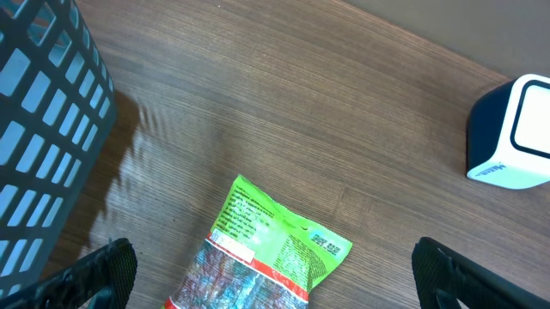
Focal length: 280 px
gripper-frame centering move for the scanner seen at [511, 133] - 27.6 centimetres to the right, 4.7 centimetres down
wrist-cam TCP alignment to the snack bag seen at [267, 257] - 0.7 centimetres to the left, 13.5 centimetres down
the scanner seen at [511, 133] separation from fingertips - 36.3 centimetres
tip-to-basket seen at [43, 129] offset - 16.3 centimetres to the left, 0.3 centimetres up, 11.2 centimetres forward
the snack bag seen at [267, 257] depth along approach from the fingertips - 12.8 centimetres
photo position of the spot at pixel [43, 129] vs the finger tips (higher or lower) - higher
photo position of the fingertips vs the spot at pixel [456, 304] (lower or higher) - higher
